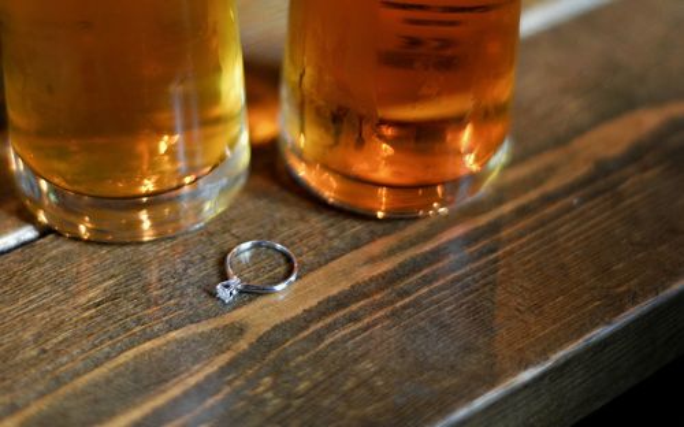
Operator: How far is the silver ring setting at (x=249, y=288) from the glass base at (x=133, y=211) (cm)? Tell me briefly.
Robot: Best guess: 3.9 cm.
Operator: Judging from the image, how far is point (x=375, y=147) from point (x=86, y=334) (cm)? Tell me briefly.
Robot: Looks like 9.4 cm.
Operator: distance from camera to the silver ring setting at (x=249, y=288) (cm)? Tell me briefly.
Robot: About 39.2 cm.
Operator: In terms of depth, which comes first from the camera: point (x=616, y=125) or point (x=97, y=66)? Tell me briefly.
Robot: Point (x=97, y=66) is closer.
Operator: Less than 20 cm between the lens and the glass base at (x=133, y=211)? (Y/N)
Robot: N
